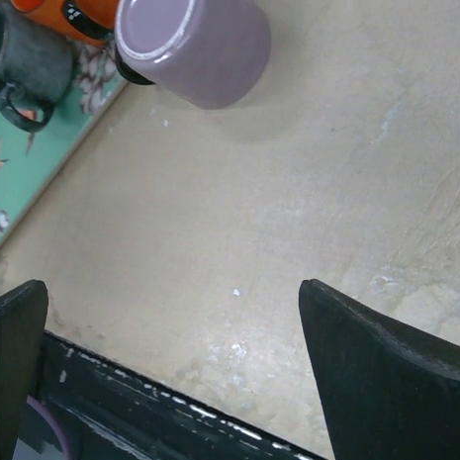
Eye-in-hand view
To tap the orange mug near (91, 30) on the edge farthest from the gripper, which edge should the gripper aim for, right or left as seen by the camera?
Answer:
left
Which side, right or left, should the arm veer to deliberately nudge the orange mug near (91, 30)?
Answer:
left
